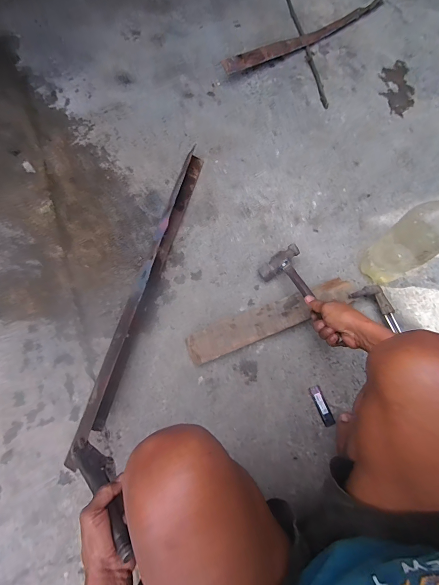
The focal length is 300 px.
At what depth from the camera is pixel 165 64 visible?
3.174 ft

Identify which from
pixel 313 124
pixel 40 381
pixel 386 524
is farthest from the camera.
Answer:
pixel 313 124

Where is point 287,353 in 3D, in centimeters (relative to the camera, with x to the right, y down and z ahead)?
(15.5, 13.8, 67.7)

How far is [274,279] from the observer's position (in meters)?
0.74

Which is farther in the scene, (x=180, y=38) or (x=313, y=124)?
(x=180, y=38)

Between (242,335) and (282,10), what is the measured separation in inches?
46.76

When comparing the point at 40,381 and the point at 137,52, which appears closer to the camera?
the point at 40,381

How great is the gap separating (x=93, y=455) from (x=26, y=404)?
257mm

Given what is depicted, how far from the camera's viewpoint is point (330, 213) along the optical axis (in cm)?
79.7

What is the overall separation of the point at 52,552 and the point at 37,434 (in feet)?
0.68

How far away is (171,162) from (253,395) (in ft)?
2.16

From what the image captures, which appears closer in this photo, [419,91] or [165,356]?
[165,356]

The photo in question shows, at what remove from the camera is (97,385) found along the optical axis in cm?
57.9

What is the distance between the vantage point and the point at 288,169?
84.3 cm

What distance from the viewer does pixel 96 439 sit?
23.85 inches

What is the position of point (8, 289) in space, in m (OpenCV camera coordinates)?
(-0.510, -0.007, 0.723)

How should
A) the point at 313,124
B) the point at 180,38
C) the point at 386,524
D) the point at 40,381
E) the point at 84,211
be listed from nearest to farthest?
the point at 386,524, the point at 40,381, the point at 84,211, the point at 313,124, the point at 180,38

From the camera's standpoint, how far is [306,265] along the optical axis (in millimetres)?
749

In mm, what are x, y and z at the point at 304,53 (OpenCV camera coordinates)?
(278, -784, 980)

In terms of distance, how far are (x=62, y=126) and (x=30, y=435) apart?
83.8 centimetres

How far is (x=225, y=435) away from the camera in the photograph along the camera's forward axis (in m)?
0.62

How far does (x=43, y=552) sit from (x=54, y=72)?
126.9cm

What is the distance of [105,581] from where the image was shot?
1.156 ft
